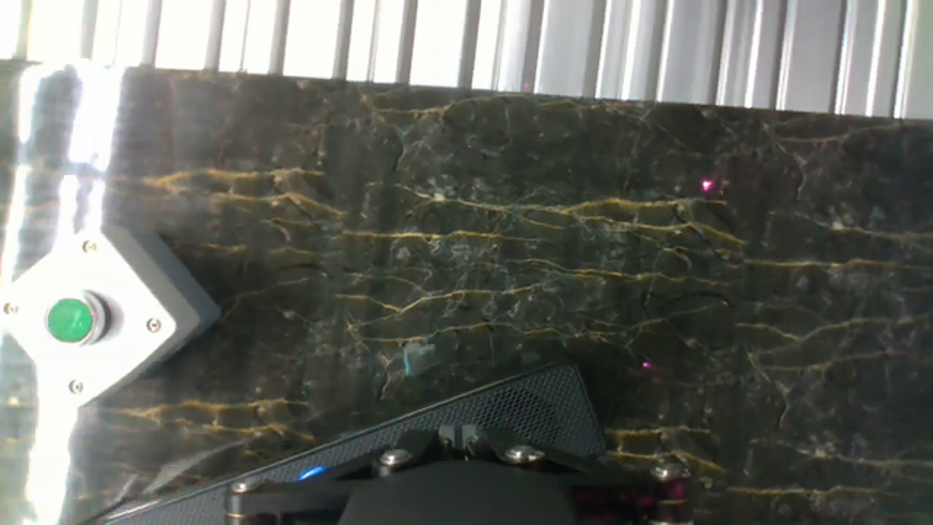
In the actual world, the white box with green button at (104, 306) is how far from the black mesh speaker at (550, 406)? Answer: About 23.9 cm
